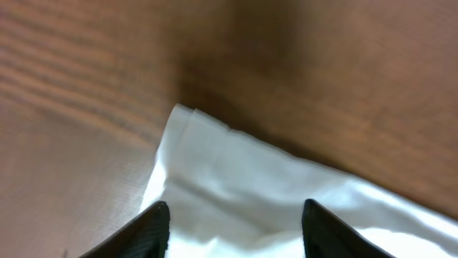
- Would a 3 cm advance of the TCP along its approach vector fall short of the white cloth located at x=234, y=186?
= yep
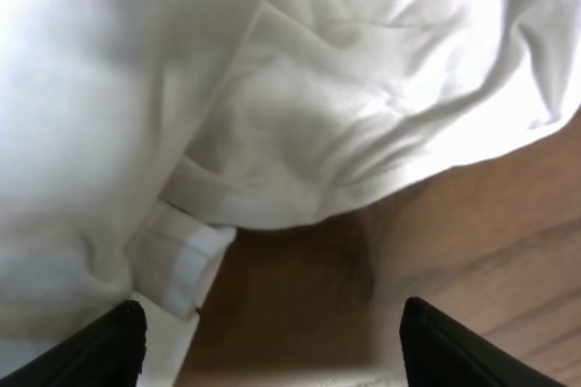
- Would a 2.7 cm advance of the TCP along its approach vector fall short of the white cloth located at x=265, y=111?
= yep
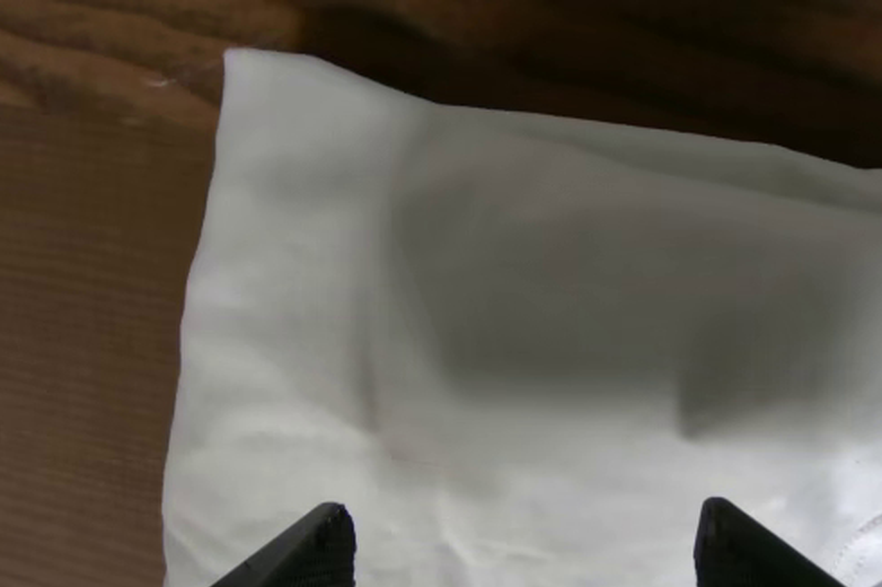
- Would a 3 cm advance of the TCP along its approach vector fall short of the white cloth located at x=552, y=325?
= yep
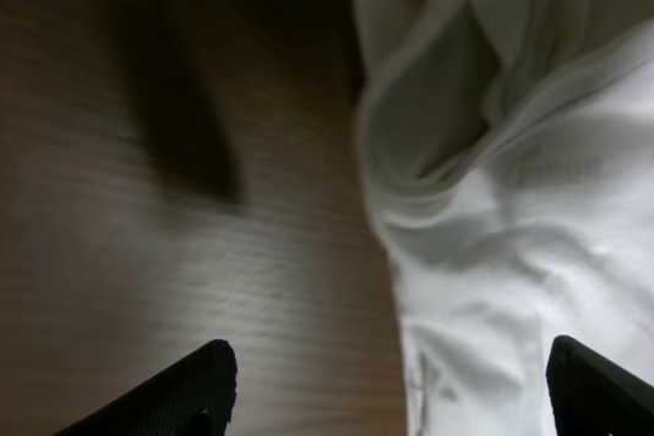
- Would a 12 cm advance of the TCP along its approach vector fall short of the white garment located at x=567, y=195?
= nope
